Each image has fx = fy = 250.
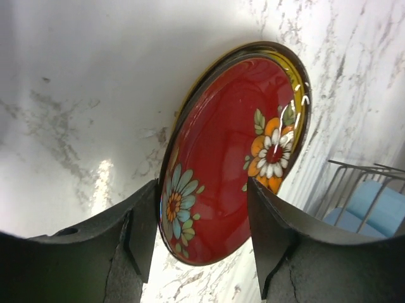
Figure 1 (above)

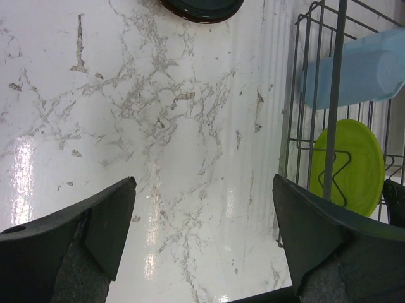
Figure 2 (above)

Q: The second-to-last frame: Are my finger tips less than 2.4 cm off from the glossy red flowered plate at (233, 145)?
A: nope
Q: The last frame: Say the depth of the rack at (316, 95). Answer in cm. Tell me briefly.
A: About 36.1 cm from the camera.
